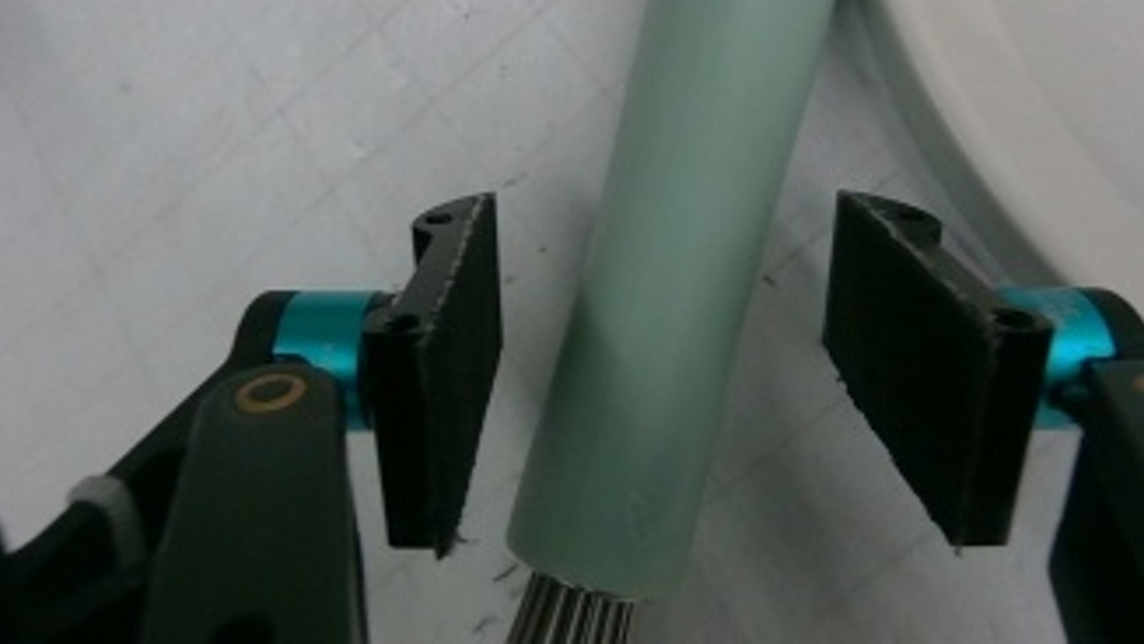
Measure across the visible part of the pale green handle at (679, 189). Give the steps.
True size ≈ 2.1 cm
Edges: (608, 171), (771, 214)
Apparent size = √((771 − 608)² + (214 − 171)²) = 169 px
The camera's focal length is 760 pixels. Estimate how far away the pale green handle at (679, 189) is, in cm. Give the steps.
Distance = focal length × true size ÷ apparent size = 760 × 2.1 ÷ 169 = 9.4 cm
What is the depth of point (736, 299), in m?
0.093
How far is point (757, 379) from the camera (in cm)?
10.8
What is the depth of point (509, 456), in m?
0.116
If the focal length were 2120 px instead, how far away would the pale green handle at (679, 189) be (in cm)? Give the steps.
Distance = focal length × true size ÷ apparent size = 2120 × 2.1 ÷ 169 = 26.3 cm
